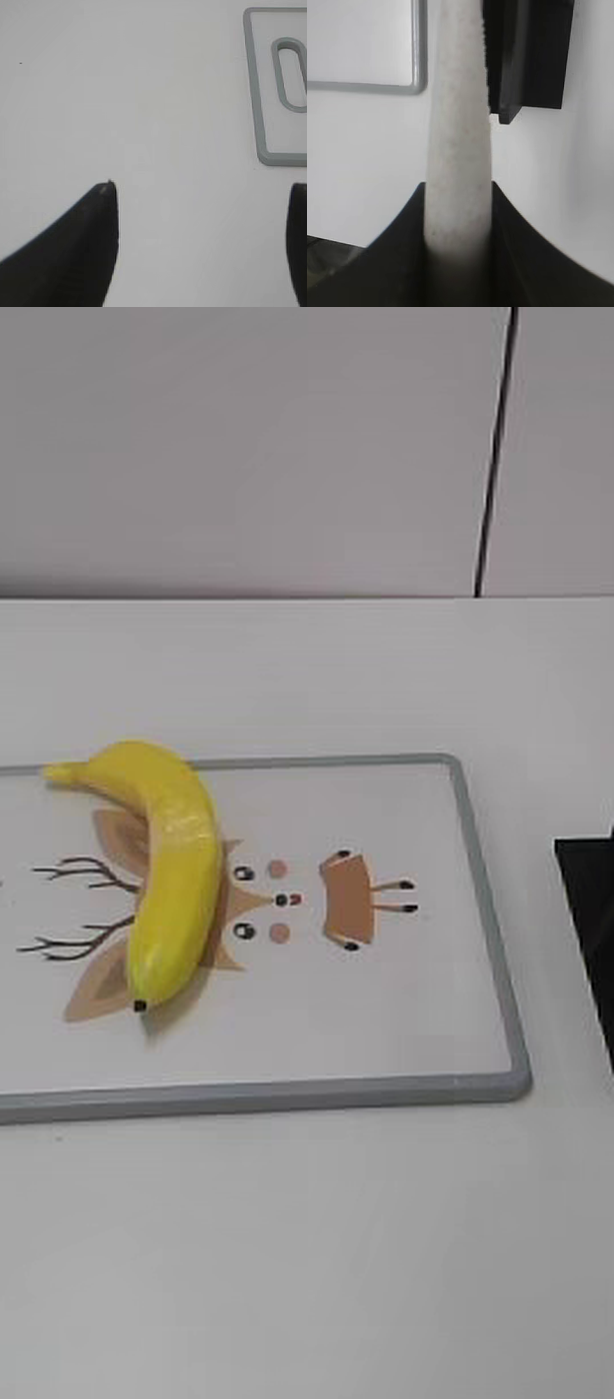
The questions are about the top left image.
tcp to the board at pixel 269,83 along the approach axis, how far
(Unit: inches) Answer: 13.0 inches.
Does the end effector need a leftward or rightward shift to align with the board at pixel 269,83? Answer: Right.
